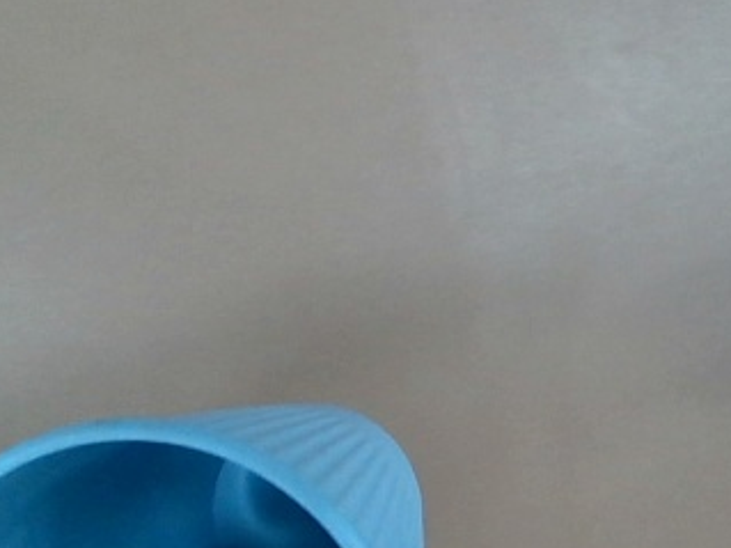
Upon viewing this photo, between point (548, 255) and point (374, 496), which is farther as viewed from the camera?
point (548, 255)

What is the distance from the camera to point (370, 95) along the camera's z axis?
40.8 centimetres

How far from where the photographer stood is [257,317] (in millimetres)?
423

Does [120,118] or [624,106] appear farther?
[120,118]

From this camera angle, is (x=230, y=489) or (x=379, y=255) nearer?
(x=230, y=489)

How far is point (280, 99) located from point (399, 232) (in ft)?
0.27

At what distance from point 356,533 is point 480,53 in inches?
12.08

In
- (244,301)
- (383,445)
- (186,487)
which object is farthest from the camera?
(244,301)

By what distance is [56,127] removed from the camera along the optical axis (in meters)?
0.43

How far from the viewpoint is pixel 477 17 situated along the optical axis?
39.8 cm

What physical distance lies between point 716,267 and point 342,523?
31.3 centimetres

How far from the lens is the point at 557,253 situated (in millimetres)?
403

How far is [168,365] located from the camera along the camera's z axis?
43.1 centimetres

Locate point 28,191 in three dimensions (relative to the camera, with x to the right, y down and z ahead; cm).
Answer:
(-15.5, -3.8, 43.2)

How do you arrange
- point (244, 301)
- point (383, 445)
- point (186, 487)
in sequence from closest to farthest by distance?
point (186, 487)
point (383, 445)
point (244, 301)

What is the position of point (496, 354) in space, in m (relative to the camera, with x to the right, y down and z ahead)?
(0.061, 0.037, 0.410)

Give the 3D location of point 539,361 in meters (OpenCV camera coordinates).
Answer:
(0.082, 0.041, 0.408)

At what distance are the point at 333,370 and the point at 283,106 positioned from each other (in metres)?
0.12

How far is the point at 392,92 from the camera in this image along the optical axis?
0.41m

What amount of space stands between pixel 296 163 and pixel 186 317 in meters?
0.09

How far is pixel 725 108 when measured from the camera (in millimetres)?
387

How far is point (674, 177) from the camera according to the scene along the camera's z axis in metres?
0.39

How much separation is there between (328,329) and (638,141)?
6.57 inches
